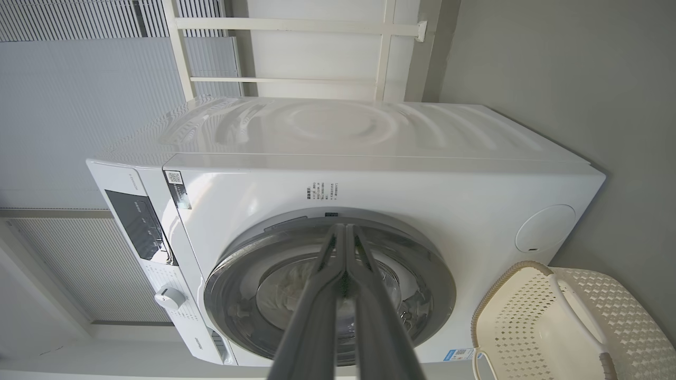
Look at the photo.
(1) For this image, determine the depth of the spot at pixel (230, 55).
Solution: Roughly 93.7cm.
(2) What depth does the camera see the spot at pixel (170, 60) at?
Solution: Around 91.6cm.
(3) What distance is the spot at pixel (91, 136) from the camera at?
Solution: 101.5cm, roughly.
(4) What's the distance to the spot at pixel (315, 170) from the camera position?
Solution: About 35.2cm.
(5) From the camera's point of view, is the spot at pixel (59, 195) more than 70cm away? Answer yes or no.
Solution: Yes
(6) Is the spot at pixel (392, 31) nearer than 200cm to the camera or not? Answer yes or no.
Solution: Yes
